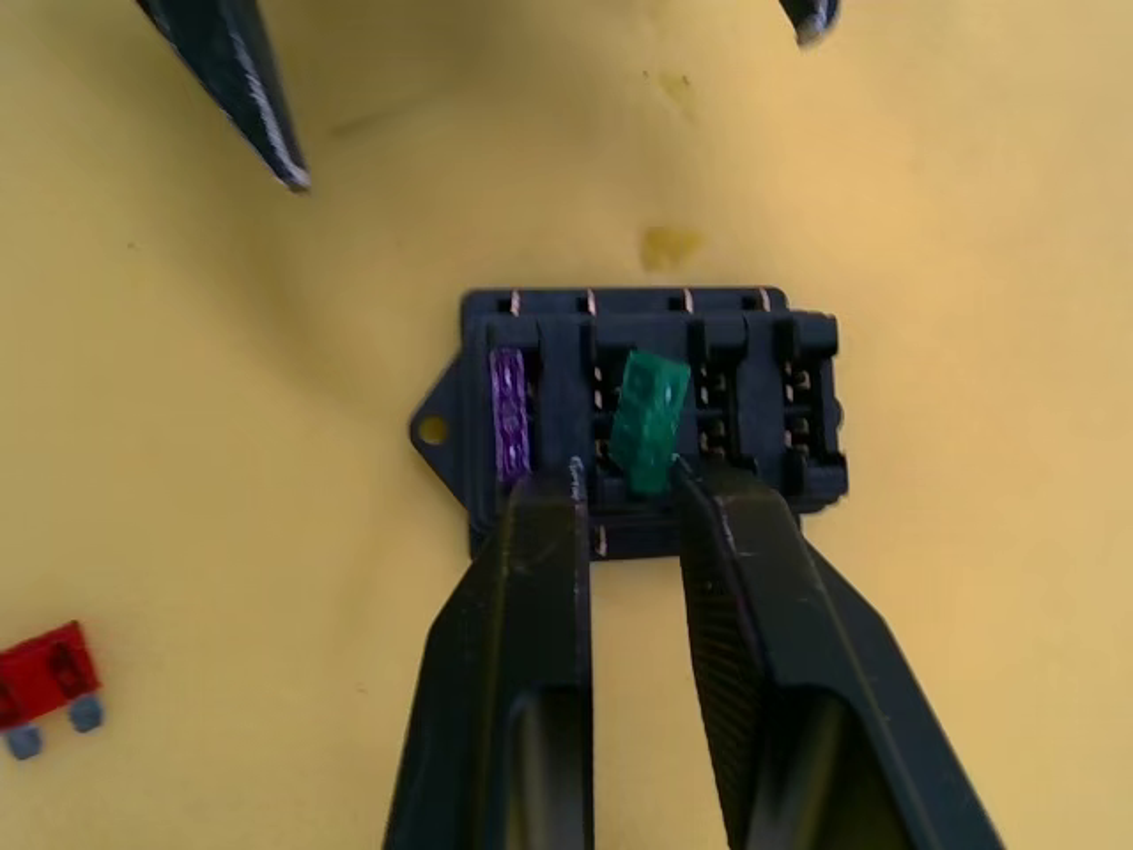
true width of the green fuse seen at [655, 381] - 1.0cm
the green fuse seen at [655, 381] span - 2.2cm
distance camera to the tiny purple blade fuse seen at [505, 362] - 11.6cm
